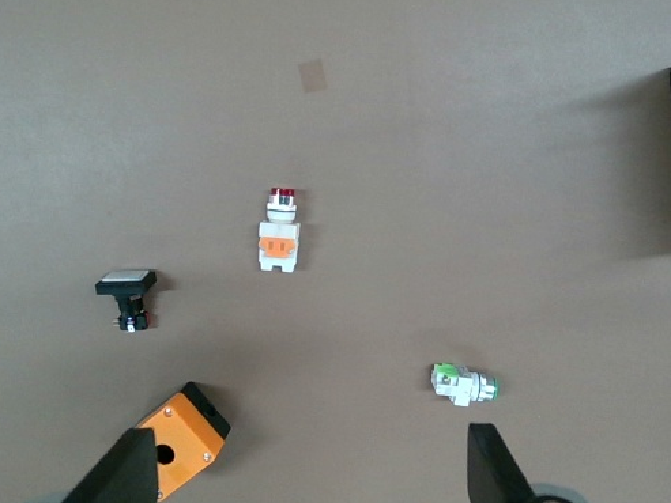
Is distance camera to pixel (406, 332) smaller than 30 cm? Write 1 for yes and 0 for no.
0
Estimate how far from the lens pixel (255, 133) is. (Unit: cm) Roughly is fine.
53 cm.
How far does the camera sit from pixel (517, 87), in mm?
512 mm.
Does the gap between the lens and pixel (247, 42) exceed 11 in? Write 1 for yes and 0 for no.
1
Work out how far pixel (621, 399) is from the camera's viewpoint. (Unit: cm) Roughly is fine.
56 cm.
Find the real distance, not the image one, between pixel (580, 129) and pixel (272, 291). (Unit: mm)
353 mm.
